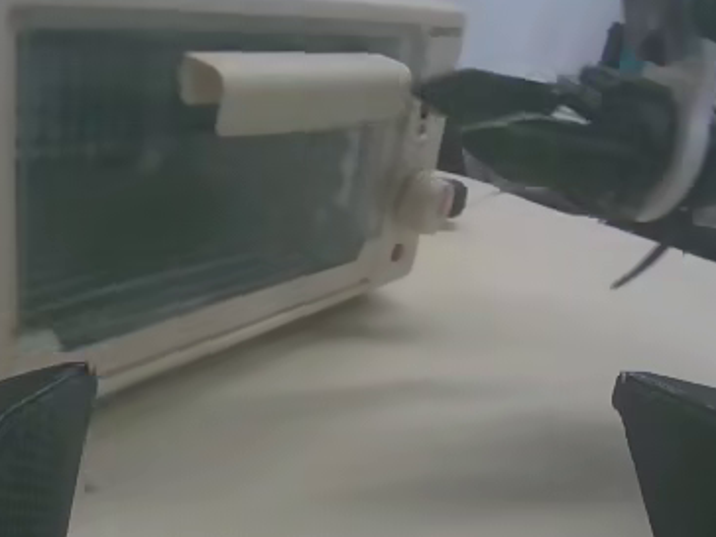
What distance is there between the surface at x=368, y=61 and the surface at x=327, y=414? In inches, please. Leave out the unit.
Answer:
6.3
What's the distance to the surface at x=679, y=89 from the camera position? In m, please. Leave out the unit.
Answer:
0.328
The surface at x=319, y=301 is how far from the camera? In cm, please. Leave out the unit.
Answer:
41.4
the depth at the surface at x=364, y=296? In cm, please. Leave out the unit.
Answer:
49.3
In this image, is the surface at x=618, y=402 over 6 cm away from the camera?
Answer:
Yes.
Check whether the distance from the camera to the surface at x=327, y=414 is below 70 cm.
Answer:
Yes.
